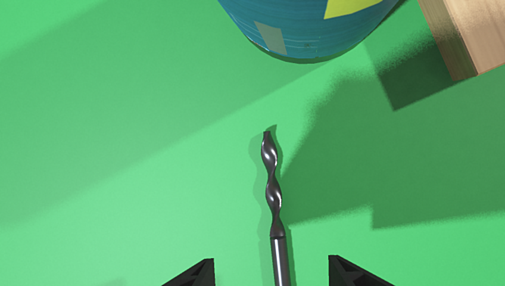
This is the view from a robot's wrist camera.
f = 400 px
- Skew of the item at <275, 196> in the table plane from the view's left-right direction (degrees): 84
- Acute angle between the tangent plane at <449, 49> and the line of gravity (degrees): 0
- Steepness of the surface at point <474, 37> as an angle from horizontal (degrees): 0
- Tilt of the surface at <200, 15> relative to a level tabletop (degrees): 0
